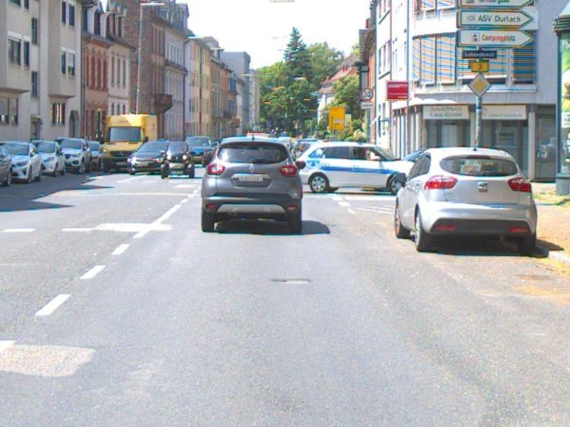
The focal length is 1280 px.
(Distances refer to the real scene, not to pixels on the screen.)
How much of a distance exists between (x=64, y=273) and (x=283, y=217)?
7310 mm

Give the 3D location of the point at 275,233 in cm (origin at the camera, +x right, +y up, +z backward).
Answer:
(-16, -32, -2178)

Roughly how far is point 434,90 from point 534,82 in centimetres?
411

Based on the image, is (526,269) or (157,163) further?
(157,163)

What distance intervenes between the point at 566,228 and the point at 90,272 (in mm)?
9919

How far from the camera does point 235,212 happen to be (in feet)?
69.6

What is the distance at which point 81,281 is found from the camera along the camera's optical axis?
14107 millimetres

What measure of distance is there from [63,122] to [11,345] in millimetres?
67736

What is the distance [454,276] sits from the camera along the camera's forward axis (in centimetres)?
1510

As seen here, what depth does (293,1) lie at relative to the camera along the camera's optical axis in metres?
67.7

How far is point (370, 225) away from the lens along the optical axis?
24209 mm

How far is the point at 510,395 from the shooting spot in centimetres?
789

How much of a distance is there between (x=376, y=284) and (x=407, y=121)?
130ft

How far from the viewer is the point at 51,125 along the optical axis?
72330mm

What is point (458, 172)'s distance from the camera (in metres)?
18.7

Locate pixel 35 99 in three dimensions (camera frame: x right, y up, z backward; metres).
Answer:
(-13.49, 5.87, -69.10)

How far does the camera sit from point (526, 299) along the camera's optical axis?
13.0 m

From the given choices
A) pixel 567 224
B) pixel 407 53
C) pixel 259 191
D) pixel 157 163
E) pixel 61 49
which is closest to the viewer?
pixel 259 191

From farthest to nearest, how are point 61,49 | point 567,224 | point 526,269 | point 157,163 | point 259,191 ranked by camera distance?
point 61,49 > point 157,163 > point 567,224 > point 259,191 > point 526,269

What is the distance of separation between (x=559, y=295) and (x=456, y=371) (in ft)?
16.4

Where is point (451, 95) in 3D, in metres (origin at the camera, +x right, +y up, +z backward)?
(6.34, 4.29, -48.50)

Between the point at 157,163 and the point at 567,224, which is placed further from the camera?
the point at 157,163
